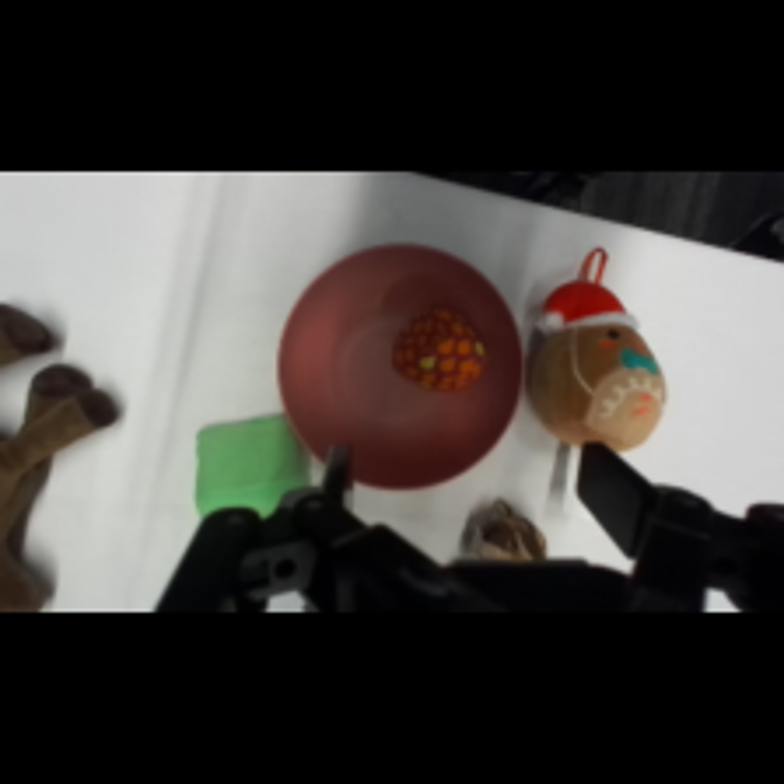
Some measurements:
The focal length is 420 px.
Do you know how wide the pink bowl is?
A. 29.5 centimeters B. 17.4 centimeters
B.
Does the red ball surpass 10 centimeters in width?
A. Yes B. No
B.
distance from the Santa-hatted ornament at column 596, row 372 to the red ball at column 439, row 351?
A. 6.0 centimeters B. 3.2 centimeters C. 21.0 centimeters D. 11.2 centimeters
D.
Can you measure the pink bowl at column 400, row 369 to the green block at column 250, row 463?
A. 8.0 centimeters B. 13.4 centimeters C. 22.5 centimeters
B.
